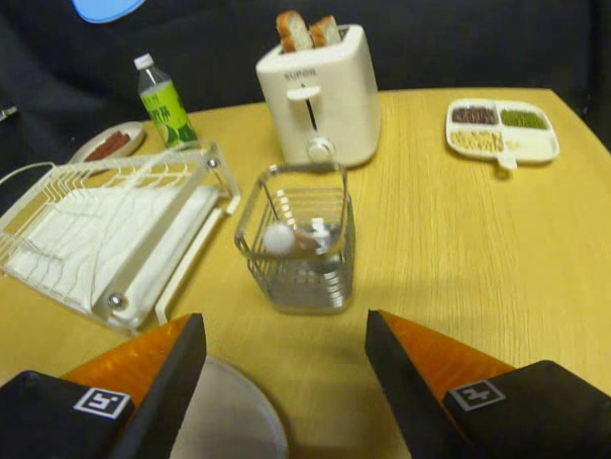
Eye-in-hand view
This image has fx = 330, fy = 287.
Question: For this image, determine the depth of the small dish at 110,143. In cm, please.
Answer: 64.8 centimetres

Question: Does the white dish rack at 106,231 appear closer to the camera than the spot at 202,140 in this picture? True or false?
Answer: true

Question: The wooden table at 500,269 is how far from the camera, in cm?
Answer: 24.3 centimetres

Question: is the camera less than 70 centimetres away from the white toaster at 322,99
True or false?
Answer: true

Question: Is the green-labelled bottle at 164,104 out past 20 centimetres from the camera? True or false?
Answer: true

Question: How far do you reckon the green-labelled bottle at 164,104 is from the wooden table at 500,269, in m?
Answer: 0.515 metres

